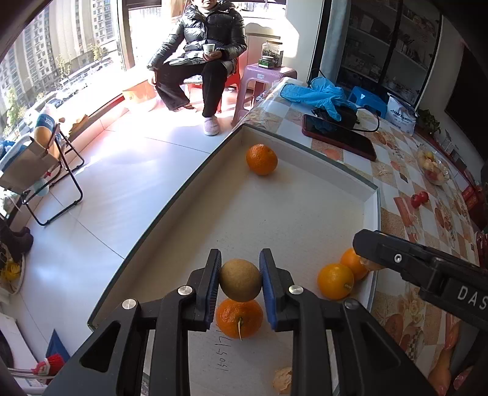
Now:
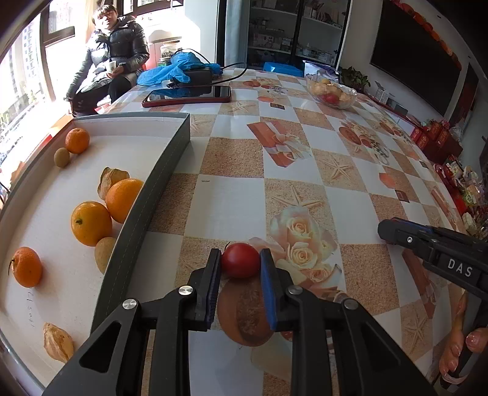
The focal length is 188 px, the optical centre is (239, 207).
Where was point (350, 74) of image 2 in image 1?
[425, 117]
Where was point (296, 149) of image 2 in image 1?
[417, 230]
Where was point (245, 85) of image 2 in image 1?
[377, 140]
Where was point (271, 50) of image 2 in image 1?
[361, 74]
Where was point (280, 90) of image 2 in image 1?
[399, 154]
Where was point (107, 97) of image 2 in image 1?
[197, 77]
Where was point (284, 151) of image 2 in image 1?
[413, 232]
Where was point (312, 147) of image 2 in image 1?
[423, 230]
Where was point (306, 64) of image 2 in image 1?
[391, 98]
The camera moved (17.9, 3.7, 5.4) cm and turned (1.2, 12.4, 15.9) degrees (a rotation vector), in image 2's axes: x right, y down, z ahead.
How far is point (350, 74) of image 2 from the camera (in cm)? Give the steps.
In image 1: (425, 117)
Lens distortion: too large to triangulate
Depth by eye ≈ 137.4 cm
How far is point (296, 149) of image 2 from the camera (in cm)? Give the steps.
In image 1: (417, 230)
Lens distortion: too large to triangulate
Depth by eye ≈ 20.9 cm
